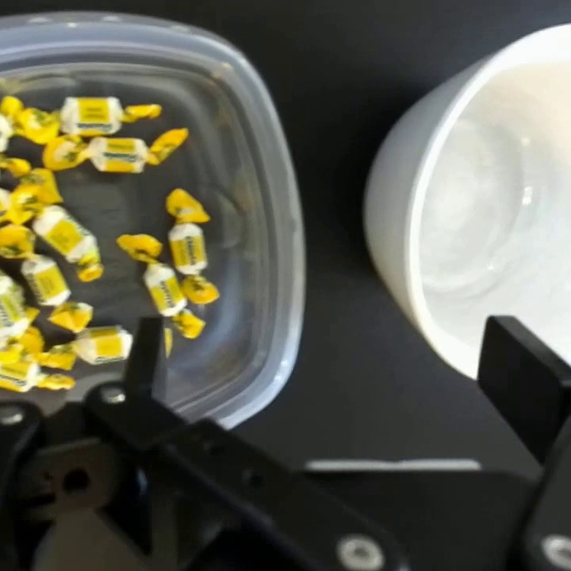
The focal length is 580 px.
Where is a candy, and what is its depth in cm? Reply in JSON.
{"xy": [93, 116], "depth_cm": 24.1}
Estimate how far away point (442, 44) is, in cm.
30.1
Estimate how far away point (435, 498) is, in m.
0.090
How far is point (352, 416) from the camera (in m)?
0.344
